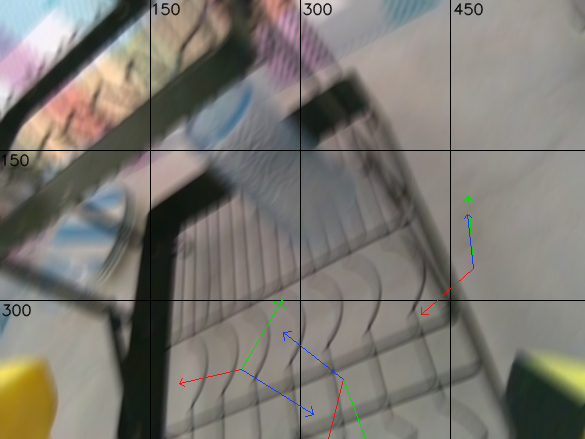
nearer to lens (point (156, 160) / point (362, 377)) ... point (362, 377)
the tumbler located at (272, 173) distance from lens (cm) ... 36
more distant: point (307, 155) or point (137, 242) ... point (137, 242)
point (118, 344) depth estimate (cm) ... 40
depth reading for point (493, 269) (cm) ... 33
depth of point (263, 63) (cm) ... 63
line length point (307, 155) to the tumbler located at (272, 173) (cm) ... 4
